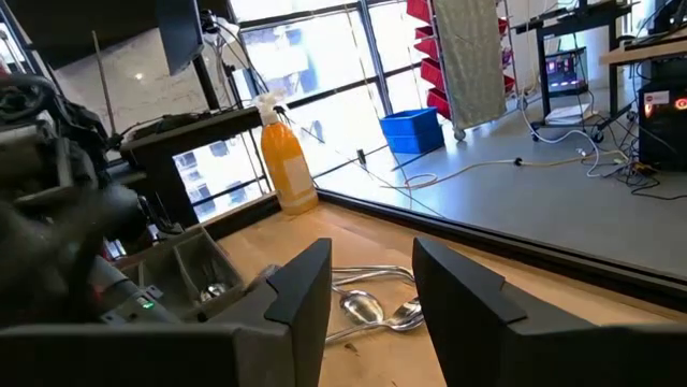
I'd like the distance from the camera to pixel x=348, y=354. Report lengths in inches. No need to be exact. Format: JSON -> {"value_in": 13}
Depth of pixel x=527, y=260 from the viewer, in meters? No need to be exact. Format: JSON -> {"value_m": 0.37}
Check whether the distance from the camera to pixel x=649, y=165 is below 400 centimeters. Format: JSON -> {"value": true}
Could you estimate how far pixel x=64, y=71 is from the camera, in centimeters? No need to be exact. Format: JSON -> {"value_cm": 248}
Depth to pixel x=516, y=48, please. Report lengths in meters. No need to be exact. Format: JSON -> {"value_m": 3.77}
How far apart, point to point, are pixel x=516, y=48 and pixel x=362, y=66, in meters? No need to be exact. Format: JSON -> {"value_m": 1.70}
